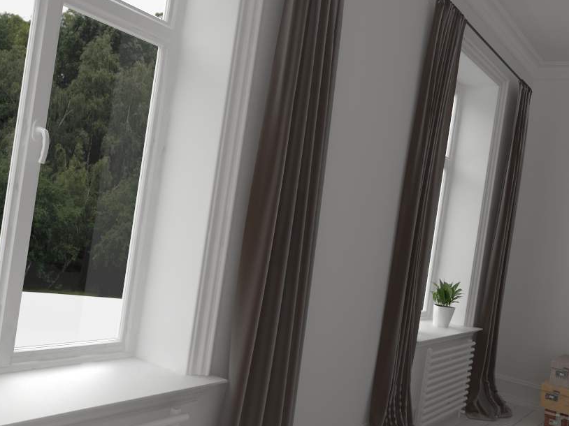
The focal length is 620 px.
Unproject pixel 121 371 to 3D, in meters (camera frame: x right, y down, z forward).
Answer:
(-0.59, 0.57, 2.23)

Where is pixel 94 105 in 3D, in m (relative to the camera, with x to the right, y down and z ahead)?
(-0.68, -0.39, 2.25)

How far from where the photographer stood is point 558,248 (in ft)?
17.4

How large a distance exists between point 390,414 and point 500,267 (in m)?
1.94

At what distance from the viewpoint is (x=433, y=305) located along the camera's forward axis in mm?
5052

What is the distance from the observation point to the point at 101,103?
89.3 inches

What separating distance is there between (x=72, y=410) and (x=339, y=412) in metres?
1.82

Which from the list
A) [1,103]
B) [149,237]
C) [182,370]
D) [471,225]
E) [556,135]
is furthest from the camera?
[556,135]

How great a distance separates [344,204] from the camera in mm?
3067

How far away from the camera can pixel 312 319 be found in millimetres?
2941

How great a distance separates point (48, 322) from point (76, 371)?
20 centimetres

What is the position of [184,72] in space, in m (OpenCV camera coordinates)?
(-0.39, -0.55, 2.46)

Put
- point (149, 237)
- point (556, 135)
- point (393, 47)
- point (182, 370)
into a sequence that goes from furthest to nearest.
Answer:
point (556, 135), point (393, 47), point (149, 237), point (182, 370)

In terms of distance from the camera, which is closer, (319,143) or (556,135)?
(319,143)

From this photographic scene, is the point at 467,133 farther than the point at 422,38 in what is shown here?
Yes

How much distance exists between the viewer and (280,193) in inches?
95.7

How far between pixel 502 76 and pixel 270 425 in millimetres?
3543

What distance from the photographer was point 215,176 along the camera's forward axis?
2326 millimetres

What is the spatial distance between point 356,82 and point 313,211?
0.83 meters

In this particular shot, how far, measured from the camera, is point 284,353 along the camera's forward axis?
246 centimetres

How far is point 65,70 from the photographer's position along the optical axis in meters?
2.14

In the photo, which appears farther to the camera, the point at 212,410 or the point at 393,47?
the point at 393,47

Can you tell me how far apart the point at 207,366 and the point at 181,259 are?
0.42 meters
